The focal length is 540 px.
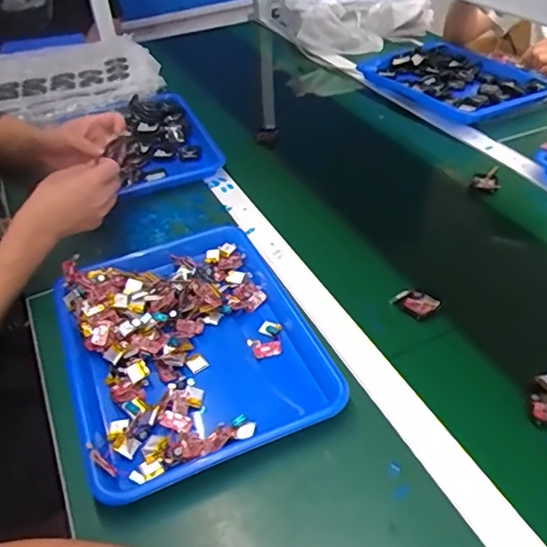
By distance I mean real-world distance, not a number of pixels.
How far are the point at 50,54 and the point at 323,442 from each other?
3.378 ft

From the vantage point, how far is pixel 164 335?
0.598 metres

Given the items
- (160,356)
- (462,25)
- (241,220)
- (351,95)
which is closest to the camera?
(160,356)

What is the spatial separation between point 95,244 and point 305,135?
93.7 centimetres

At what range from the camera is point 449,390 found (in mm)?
576

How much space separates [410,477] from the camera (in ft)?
1.575

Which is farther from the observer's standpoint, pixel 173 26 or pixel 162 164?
pixel 173 26

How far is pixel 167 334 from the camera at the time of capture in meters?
0.599

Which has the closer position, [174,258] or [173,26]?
[174,258]

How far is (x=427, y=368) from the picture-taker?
1.923 feet

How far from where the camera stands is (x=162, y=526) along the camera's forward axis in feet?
1.534

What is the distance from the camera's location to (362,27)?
1215mm

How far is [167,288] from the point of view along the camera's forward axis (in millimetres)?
628

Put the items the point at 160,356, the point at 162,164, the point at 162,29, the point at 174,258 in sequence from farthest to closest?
the point at 162,29
the point at 162,164
the point at 174,258
the point at 160,356

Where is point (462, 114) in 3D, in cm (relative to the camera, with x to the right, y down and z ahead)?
(32.4, -27.4, 93.5)

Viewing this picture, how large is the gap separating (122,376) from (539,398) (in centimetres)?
41.2

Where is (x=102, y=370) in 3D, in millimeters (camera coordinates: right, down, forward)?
(-182, 104, 581)

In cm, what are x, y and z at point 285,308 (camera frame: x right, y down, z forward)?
(1.4, 4.1, 63.3)

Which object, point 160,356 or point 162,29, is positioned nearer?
point 160,356

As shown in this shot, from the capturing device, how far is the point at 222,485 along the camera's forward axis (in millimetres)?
484

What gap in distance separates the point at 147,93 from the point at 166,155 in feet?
0.624

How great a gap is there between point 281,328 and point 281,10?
3.622ft

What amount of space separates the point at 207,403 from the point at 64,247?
301 millimetres
